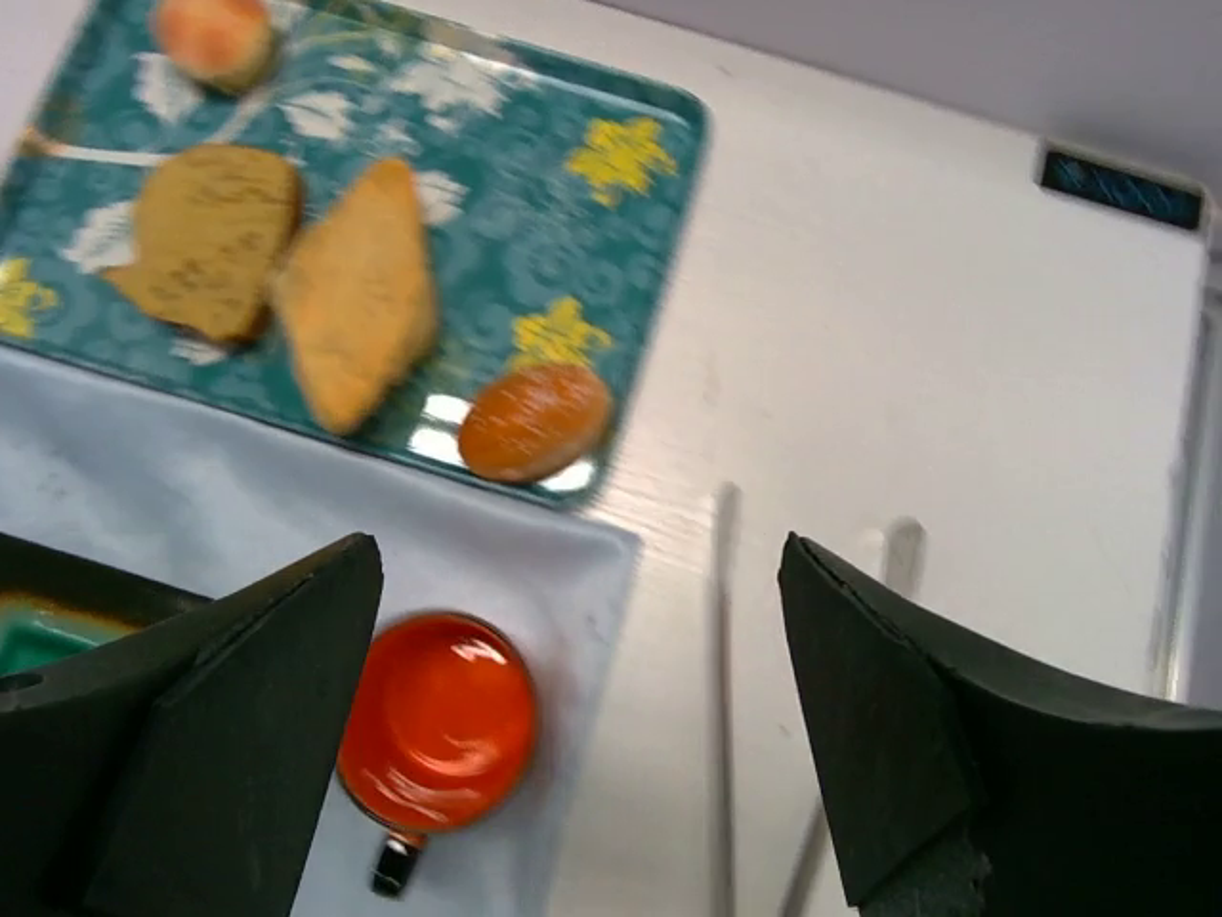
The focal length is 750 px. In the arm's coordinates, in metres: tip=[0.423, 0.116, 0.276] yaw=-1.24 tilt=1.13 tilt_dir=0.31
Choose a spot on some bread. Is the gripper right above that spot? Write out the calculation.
Bread: at (354, 304)
Spot straight below the gripper: (581, 615)
Gap right in the image ≈ -0.117 m
Gap up in the image ≈ 0.149 m
Image right, in the arm's axes = (cos(yaw), sin(yaw)) = (cos(-1.24), sin(-1.24)) = (0.325, -0.946)
Image up, in the arm's axes = (-sin(yaw), cos(yaw)) = (0.946, 0.325)
Move = gap right × image right + gap up × image up = -0.117 × (0.325, -0.946) + 0.149 × (0.946, 0.325) = (0.103, 0.159) m
New position = tip + move = (0.423, 0.116) + (0.103, 0.159) = (0.526, 0.275) m
Distance to move = √(0.103² + 0.159²) = 0.189 m
Lined up (within 0.02 m)? 0.189 ≥ 0.02, so no
